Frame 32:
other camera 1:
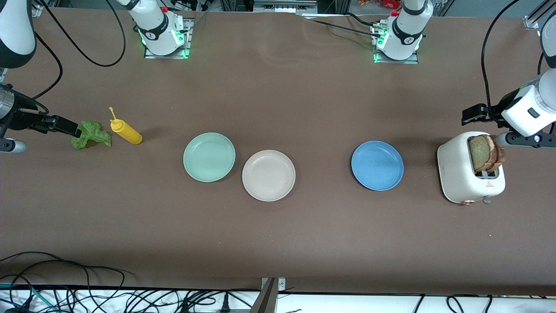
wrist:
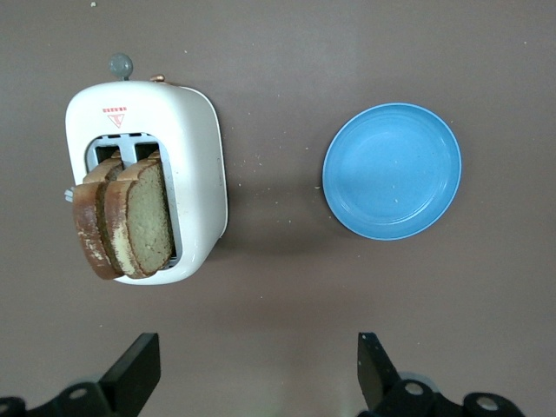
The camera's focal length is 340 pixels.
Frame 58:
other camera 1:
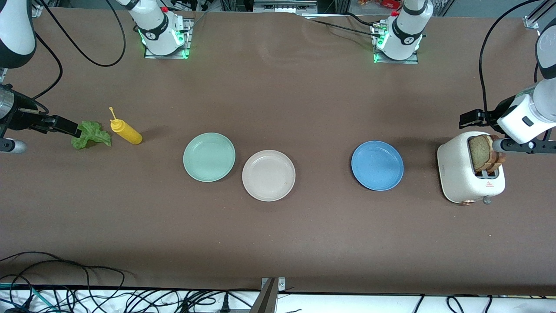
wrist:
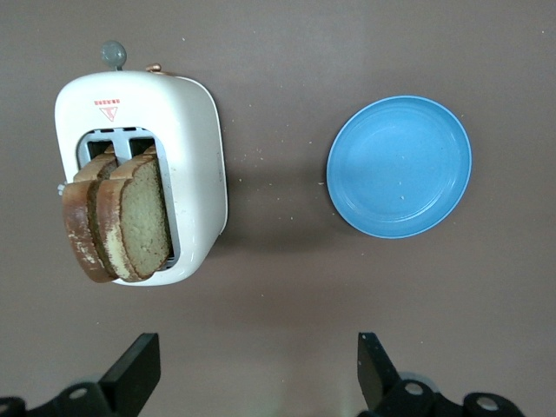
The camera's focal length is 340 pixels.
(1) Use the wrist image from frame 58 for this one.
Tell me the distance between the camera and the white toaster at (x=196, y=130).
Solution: 346 millimetres
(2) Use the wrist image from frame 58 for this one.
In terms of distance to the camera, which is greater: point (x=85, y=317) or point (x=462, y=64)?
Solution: point (x=85, y=317)
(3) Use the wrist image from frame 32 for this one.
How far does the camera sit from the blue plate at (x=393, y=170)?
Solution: 498 millimetres
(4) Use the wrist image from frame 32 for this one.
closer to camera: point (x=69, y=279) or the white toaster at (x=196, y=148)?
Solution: the white toaster at (x=196, y=148)
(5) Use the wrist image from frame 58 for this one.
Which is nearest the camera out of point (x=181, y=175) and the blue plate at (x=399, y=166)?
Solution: point (x=181, y=175)
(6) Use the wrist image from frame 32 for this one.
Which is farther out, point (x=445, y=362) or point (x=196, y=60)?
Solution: point (x=445, y=362)
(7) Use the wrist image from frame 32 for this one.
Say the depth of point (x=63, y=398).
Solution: 101 millimetres
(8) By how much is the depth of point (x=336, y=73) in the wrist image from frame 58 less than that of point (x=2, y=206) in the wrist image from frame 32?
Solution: 79 millimetres
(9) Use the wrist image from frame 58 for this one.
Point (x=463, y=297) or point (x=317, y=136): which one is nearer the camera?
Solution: point (x=317, y=136)
